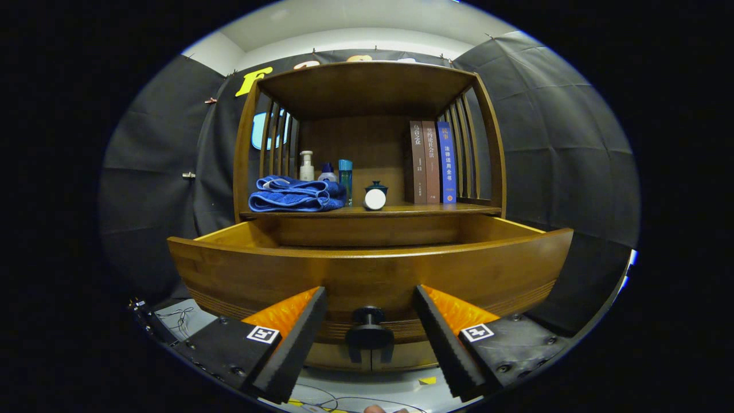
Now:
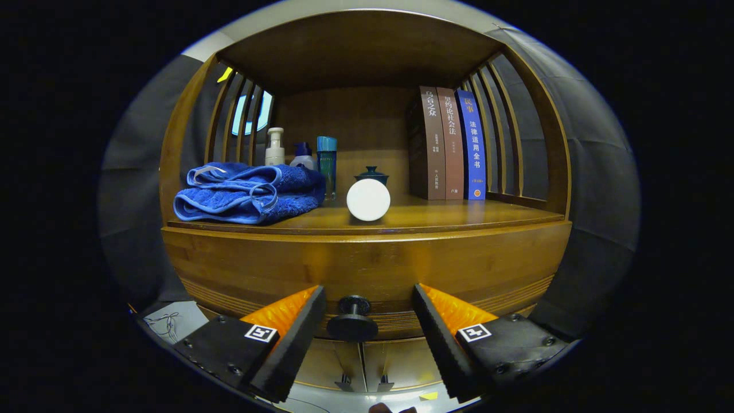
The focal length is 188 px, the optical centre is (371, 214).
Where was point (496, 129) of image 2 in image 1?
[464, 151]
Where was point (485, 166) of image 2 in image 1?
[456, 178]
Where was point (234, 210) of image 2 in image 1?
[301, 204]
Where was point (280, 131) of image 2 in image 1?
[310, 153]
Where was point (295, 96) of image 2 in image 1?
[316, 122]
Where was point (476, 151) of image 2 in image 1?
[448, 168]
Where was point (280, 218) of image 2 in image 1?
[328, 209]
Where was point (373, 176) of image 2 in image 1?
[377, 188]
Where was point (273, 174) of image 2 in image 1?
[323, 185]
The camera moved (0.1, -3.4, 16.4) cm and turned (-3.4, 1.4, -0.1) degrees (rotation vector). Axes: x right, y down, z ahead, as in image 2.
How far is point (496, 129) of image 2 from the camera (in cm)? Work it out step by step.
Match in image 1: (464, 151)
Lens distortion: too large to triangulate
Estimated depth ≈ 26.1 cm
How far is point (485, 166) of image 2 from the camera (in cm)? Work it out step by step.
Match in image 1: (456, 178)
Lens distortion: too large to triangulate
Estimated depth ≈ 30.9 cm
